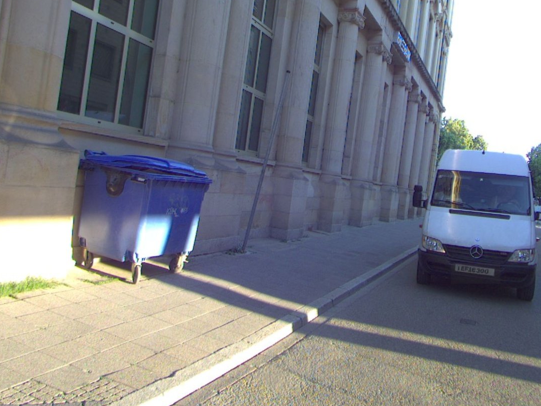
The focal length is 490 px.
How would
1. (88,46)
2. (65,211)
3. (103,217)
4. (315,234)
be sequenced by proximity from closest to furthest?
(65,211) < (103,217) < (88,46) < (315,234)

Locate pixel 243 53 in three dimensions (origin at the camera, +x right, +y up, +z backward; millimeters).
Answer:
(-427, 2381, -8142)

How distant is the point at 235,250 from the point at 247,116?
12.4 ft

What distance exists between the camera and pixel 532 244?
23.9ft

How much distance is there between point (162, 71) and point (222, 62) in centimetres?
101

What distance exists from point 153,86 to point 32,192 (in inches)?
116

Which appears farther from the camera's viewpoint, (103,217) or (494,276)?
(494,276)

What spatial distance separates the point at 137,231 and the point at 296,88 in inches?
242

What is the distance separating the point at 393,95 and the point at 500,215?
43.4 feet

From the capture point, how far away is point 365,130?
52.7 feet

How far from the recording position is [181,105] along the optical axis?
744 cm

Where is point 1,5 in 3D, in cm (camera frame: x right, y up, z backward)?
(-239, 171, -460)

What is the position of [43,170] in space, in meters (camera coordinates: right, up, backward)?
(-2.16, 0.31, -4.96)

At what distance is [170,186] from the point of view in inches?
227

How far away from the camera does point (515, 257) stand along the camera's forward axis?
729 centimetres

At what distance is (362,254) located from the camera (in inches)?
420

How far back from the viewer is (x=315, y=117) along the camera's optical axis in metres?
13.3

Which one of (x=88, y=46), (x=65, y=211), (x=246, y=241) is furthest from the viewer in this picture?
(x=246, y=241)

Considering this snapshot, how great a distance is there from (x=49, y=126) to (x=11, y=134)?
0.37 metres

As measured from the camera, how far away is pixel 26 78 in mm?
4802

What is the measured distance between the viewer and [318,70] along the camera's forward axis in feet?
43.2

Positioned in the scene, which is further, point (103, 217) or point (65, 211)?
point (103, 217)

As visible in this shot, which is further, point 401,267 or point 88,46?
point 401,267
